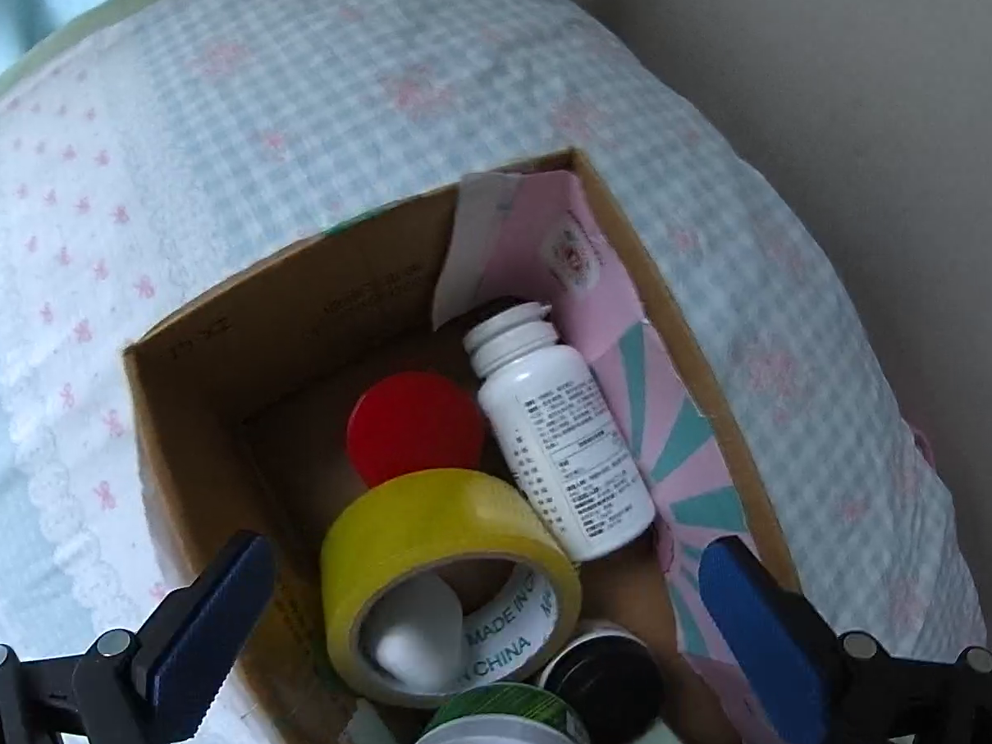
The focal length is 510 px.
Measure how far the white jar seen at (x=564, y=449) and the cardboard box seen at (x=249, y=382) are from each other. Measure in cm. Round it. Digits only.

13

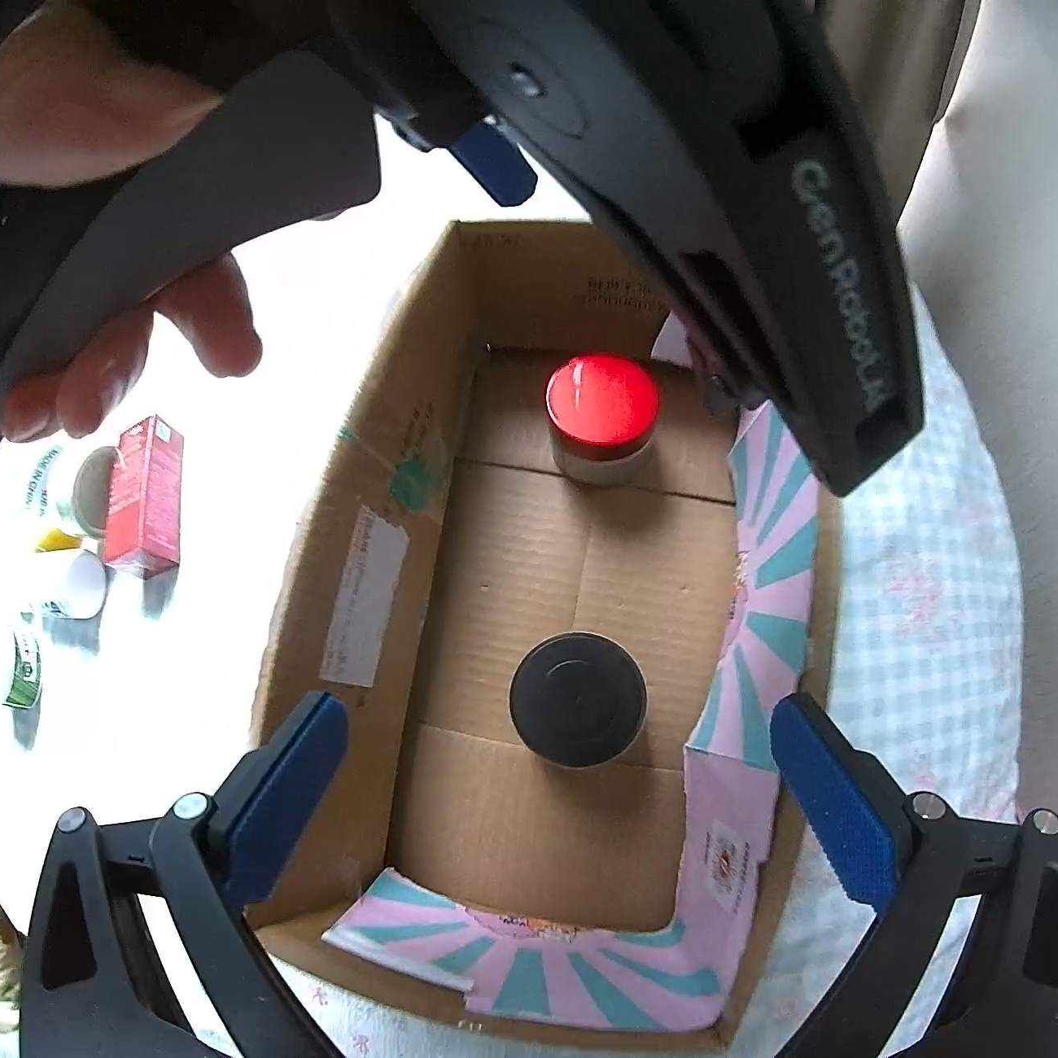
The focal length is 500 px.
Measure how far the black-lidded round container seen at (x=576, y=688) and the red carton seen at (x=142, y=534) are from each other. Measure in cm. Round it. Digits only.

27

